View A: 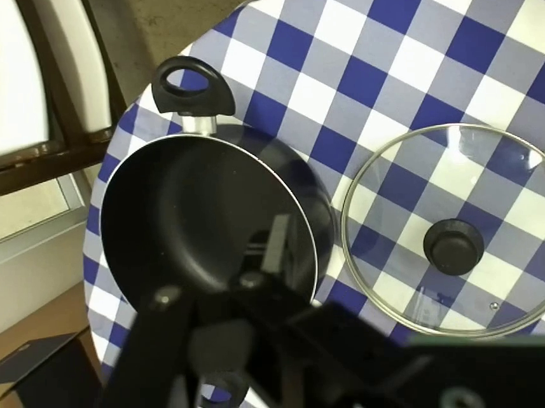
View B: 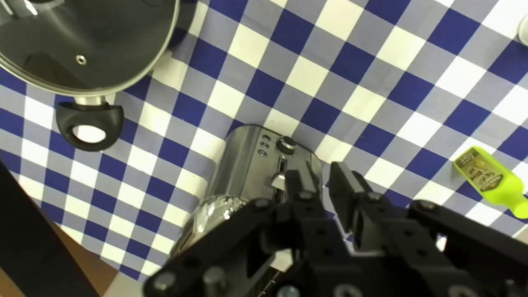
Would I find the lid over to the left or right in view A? right
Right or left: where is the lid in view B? left
